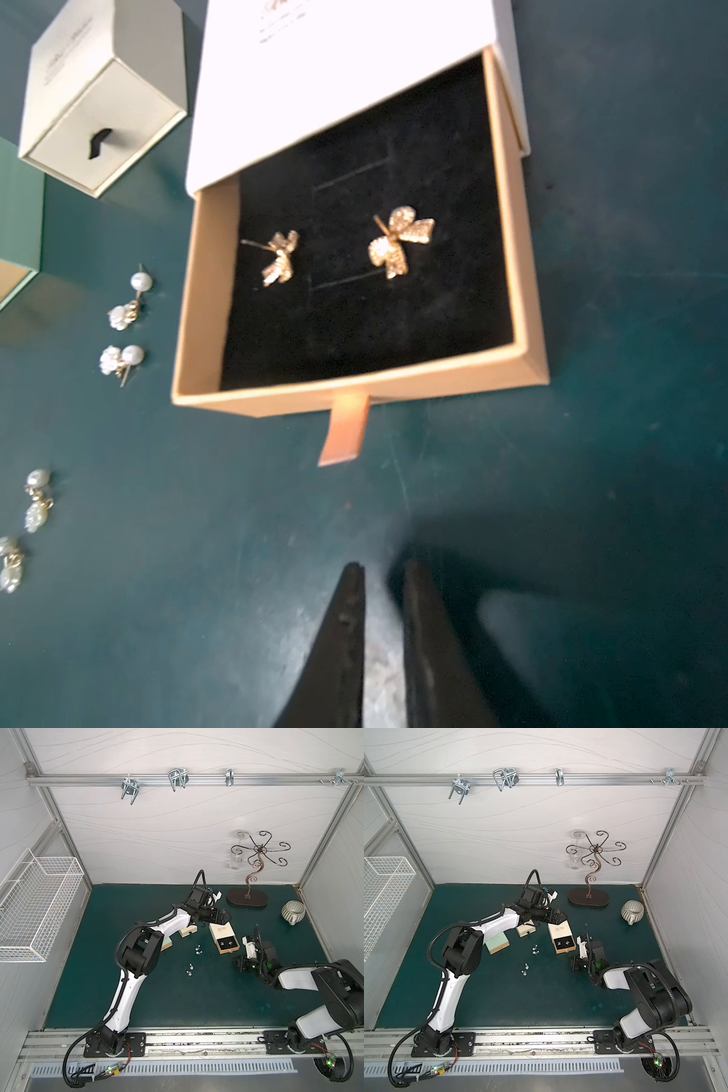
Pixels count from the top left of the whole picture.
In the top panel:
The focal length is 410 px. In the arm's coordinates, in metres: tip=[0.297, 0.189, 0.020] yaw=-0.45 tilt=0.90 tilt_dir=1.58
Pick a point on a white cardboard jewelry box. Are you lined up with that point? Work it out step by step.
White cardboard jewelry box: pixel (336, 82)
Where the gripper would land if lowered vertically: (390, 584)
Error right in the image ≈ 0.005 m (measured parallel to the ground, though from here the point appears left of the landing spot)
Error up in the image ≈ 0.114 m
Image right, in the arm's axes = (cos(yaw), sin(yaw)) = (cos(-0.45), sin(-0.45)) = (0.900, -0.435)
Image up, in the arm's axes = (-sin(yaw), cos(yaw)) = (0.435, 0.900)
Move = error right * image right + error up * image up = 0.005 * (0.900, -0.435) + 0.114 * (0.435, 0.900) = (0.054, 0.100) m
Target = tip + move = (0.297, 0.189) + (0.054, 0.100) = (0.351, 0.289) m
Distance to move = sqrt(0.054^2 + 0.100^2) = 0.114 m
Lined up (within 0.02 m)? 0.114 >= 0.02, so no
